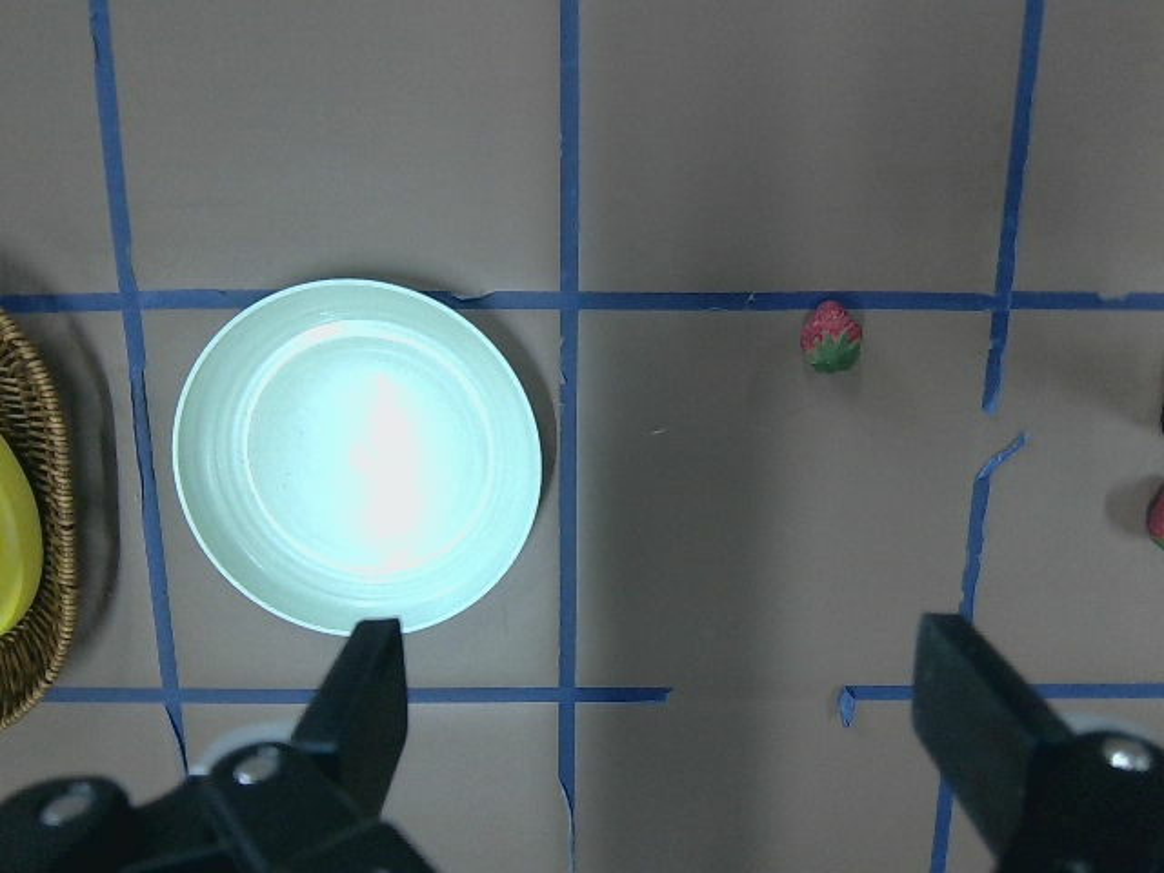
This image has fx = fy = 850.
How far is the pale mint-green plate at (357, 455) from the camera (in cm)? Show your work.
Real size ≈ 19.4 cm
Edges: (175, 465), (539, 447)
Apparent size = √((539 − 175)² + (465 − 447)²) = 364 px
Distance from the camera = focal length × real size / apparent size = 850 × 19.4 / 364 = 45.3 cm
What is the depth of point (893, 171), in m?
0.448
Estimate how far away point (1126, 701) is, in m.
0.519
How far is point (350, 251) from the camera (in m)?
0.452
